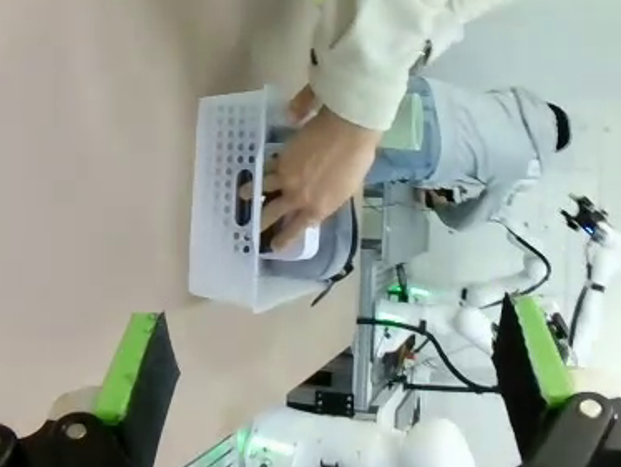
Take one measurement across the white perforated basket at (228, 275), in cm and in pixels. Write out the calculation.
True span ≈ 21.6 cm
Edge pixels: (214, 97), (261, 311)
Span in pixels = √((261 - 214)² + (311 - 97)²) = 219 px
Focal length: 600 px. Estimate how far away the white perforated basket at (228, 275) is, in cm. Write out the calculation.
Depth = focal length · true span / span in pixels = 600 · 21.6 / 219 = 59.2 cm
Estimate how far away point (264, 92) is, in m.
0.561
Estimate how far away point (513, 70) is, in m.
3.685
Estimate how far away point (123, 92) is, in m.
0.467
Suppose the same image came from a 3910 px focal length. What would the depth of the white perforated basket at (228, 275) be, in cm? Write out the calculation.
Depth = focal length · true span / span in pixels = 3910 · 21.6 / 219 = 385.6 cm
